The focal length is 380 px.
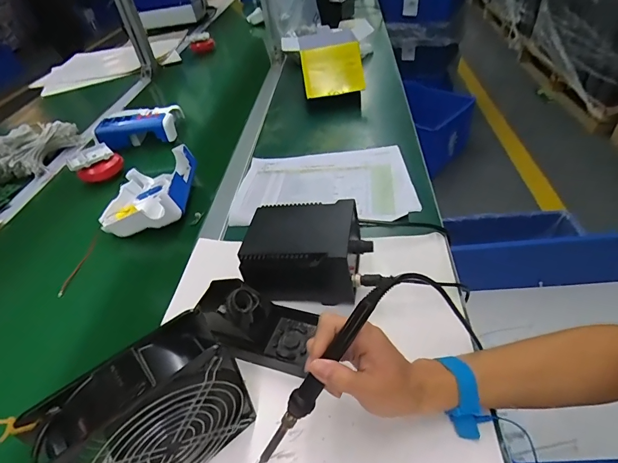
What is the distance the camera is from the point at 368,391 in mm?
313

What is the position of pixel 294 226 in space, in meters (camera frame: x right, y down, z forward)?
(-0.019, -0.006, 0.487)

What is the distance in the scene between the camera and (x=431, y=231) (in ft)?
1.818

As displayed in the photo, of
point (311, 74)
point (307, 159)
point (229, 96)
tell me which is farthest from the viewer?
point (229, 96)

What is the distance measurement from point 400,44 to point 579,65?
0.741m

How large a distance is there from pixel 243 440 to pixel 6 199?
698 mm

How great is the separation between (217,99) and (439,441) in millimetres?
1749

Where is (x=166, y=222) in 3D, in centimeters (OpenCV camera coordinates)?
(-23.2, -1.4, 61.9)

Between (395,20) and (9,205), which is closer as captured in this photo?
(9,205)

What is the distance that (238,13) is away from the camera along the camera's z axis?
6.275 ft

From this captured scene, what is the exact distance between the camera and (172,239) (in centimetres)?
65.2

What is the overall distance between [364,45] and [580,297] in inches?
33.55

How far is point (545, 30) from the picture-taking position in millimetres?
1712

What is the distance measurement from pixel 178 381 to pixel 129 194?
0.510 meters

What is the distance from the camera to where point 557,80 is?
184.3cm

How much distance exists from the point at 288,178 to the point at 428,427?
0.478 metres

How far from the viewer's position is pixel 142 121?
2.784 ft

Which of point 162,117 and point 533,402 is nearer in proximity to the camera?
point 533,402

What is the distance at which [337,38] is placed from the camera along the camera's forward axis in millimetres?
952

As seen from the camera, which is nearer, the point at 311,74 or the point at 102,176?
the point at 102,176

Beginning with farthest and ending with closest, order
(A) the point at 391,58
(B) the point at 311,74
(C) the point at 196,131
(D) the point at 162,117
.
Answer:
1. (C) the point at 196,131
2. (A) the point at 391,58
3. (B) the point at 311,74
4. (D) the point at 162,117

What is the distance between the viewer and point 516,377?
14.27 inches

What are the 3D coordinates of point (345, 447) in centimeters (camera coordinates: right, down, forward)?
(3.5, 20.9, 36.8)
